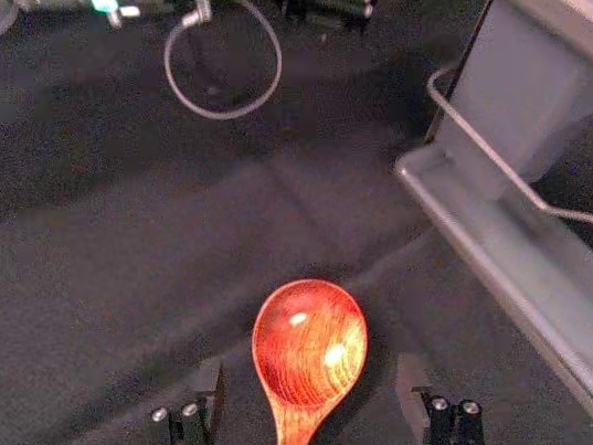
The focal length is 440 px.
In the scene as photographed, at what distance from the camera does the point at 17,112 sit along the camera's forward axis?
333 millimetres

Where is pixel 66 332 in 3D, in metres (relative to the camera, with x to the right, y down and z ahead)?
(-0.135, 0.065, 0.252)

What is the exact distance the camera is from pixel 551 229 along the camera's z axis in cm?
28.6

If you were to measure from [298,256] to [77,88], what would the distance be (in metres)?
0.234

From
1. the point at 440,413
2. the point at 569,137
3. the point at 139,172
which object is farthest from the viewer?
the point at 139,172

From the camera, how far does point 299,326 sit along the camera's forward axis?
247 millimetres

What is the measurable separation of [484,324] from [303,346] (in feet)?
0.369

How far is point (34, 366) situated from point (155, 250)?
0.307 feet

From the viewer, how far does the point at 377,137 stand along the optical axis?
339 millimetres

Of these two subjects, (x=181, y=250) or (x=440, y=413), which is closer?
(x=440, y=413)

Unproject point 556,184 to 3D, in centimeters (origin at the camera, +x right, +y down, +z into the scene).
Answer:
(19.1, -2.8, 32.4)

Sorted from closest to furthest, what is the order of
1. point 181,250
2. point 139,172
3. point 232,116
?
point 181,250 < point 139,172 < point 232,116

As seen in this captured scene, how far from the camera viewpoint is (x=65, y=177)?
30.5cm

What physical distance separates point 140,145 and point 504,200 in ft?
0.867

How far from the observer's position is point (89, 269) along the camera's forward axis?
27.2cm

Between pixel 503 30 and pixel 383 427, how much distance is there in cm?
21.1

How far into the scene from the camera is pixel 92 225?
287 millimetres

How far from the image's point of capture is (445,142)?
281 millimetres

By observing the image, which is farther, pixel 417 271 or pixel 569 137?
pixel 417 271

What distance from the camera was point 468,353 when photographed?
25.8cm

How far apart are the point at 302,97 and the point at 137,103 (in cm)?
13.4

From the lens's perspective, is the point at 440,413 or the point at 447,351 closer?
the point at 440,413

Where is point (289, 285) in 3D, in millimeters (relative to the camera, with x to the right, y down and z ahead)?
(-4, 35, 244)
